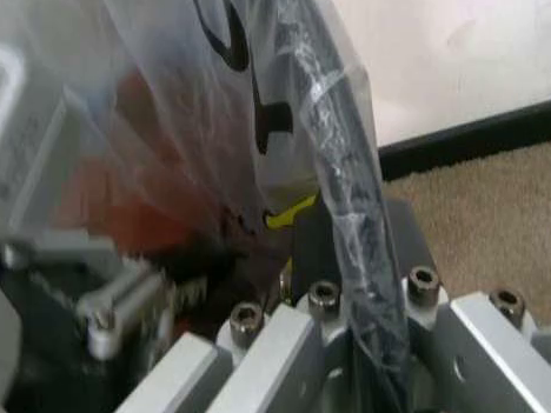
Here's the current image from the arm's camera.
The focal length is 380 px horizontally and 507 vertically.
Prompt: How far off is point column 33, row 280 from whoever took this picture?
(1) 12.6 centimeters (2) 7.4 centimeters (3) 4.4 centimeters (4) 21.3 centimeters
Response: (1) 12.6 centimeters

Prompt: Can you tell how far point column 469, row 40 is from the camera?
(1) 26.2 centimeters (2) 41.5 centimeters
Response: (2) 41.5 centimeters

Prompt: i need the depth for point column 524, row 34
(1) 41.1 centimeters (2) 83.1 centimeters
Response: (1) 41.1 centimeters

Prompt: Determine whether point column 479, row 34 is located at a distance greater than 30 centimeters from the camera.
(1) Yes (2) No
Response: (1) Yes

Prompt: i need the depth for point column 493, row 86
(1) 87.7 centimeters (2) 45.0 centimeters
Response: (2) 45.0 centimeters

